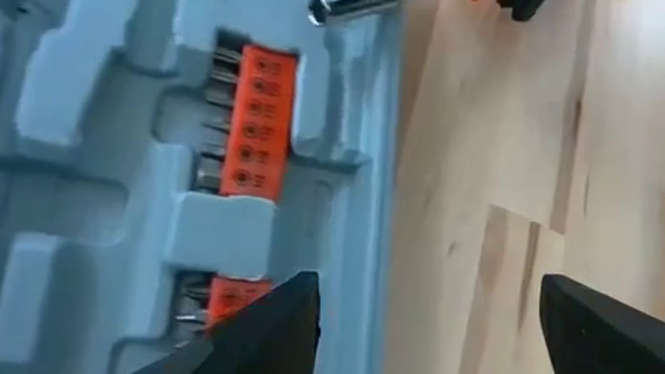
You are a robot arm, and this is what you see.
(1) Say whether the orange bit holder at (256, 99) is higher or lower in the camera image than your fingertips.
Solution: The orange bit holder at (256, 99) is higher in the camera image.
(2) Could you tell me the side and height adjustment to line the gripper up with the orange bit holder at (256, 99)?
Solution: Adjust 51 millimeters to the left and 35 millimeters up.
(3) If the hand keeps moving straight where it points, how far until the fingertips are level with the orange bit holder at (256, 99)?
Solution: 60 millimeters forward.
